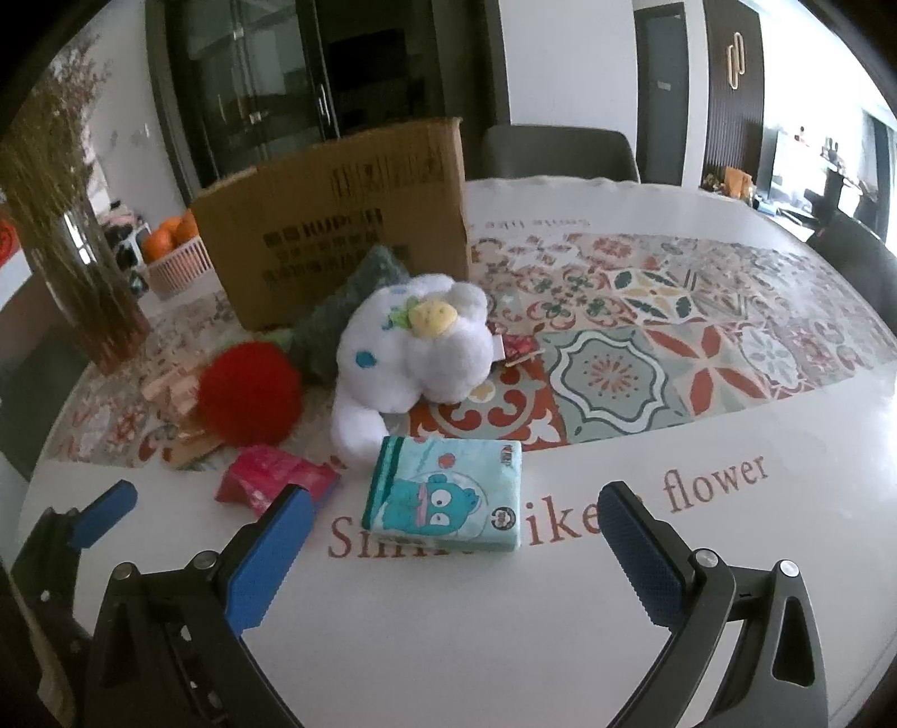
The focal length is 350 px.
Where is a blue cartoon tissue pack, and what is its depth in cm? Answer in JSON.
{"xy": [437, 494], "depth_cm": 15.0}
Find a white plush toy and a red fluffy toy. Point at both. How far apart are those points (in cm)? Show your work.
White plush toy: pixel (419, 337), depth: about 18.0 cm
Red fluffy toy: pixel (250, 390), depth: about 18.5 cm
Offset in the image plane: about 10.9 cm
Depth offset = 18.5 - 18.0 = 0.5 cm
Distance = sqrt(offset in the image plane^2 + depth offset^2) = sqrt(10.9^2 + 0.5^2) = 10.9 cm
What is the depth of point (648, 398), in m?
0.206
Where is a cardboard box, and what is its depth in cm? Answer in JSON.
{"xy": [285, 228], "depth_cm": 23.1}
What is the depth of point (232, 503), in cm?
18.2
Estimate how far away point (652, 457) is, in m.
0.177
